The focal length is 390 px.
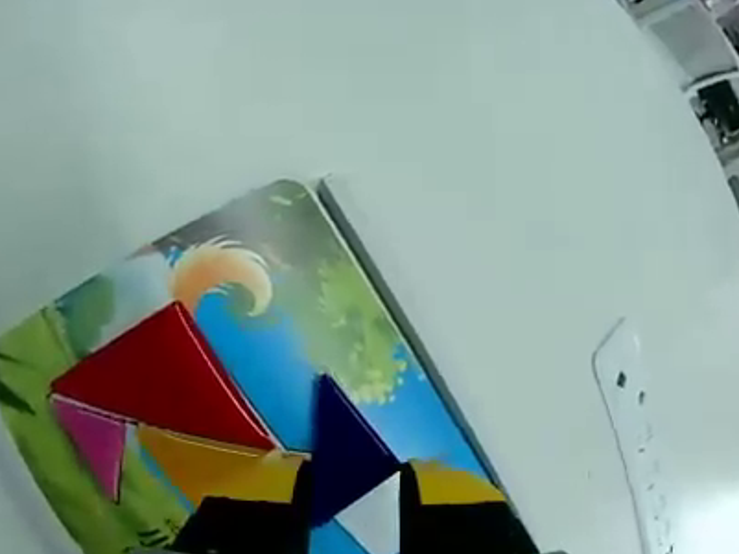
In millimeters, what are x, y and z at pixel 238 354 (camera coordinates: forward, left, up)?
(125, 44, -26)

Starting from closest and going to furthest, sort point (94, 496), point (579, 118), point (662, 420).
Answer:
point (94, 496), point (662, 420), point (579, 118)

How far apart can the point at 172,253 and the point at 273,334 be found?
0.154 feet

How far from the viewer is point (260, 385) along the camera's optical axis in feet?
0.41

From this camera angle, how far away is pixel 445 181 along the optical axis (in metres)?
0.20

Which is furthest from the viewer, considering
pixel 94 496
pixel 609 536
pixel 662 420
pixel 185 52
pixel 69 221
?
pixel 662 420

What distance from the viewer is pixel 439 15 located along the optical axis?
0.25m

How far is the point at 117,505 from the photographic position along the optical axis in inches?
3.78

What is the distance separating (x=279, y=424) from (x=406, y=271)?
9.1cm

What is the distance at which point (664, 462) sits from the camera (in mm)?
232

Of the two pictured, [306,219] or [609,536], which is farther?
[609,536]

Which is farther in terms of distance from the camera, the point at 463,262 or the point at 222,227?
the point at 463,262

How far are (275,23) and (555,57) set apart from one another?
0.26 m

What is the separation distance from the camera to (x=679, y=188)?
345 mm

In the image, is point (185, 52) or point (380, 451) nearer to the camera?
point (380, 451)

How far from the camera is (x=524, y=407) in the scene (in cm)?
18.8

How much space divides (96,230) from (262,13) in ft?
0.53

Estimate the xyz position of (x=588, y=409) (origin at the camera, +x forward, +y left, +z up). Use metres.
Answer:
(0.206, -0.138, -0.082)

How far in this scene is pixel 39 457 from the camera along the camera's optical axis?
89mm

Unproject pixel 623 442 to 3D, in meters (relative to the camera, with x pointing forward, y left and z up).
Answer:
(0.213, -0.180, -0.115)

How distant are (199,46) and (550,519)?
1.101ft

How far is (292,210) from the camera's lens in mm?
146

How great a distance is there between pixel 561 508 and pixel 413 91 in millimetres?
268
